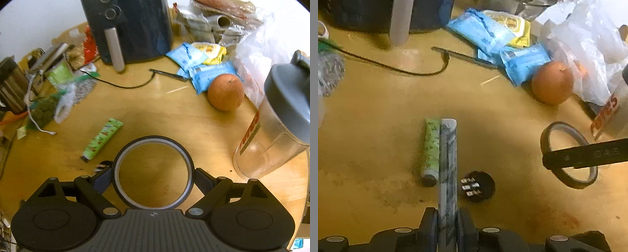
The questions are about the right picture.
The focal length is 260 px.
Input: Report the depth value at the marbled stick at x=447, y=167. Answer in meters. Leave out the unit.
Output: 0.124
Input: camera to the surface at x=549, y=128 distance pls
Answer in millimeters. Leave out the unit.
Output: 440
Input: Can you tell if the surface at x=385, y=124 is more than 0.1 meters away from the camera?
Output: yes
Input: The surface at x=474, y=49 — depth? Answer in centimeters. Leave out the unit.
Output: 51.1
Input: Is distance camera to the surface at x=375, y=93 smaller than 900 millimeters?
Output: yes
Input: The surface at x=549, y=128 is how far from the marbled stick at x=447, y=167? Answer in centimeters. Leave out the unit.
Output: 34.5
